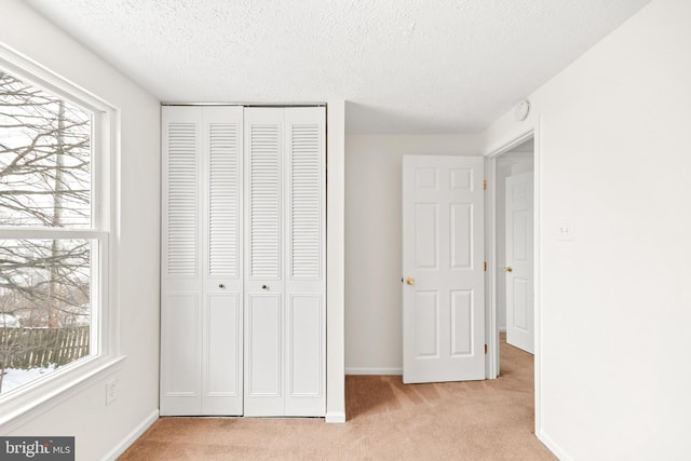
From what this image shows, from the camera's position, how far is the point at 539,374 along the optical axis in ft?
7.84

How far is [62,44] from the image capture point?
5.75ft

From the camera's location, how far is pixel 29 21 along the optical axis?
1.57 meters

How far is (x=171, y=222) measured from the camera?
2656mm

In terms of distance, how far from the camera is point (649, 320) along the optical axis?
5.04 ft

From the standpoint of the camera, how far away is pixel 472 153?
3.58m

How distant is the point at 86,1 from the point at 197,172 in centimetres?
127

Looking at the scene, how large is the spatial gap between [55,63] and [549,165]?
9.29ft

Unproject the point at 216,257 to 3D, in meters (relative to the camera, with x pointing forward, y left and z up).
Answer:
(2.66, 0.98, -0.20)

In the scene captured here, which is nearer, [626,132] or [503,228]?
[626,132]

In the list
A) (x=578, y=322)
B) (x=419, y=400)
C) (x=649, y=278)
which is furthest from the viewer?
(x=419, y=400)

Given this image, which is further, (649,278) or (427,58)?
(427,58)

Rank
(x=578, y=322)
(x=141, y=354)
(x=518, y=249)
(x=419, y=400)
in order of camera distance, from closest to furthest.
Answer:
(x=578, y=322) → (x=141, y=354) → (x=419, y=400) → (x=518, y=249)

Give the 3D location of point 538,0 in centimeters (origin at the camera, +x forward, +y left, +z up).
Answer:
(150, -83, 99)

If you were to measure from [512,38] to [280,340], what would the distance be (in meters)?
2.41

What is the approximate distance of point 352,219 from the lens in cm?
357

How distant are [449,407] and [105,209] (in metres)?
2.85

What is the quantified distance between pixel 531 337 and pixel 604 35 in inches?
131

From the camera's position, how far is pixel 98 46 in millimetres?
1899

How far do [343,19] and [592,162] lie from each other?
1.50 metres

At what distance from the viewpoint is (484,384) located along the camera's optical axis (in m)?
3.26

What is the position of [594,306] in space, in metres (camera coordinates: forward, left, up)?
(1.88, -1.33, -0.40)

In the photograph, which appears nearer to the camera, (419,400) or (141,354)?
(141,354)
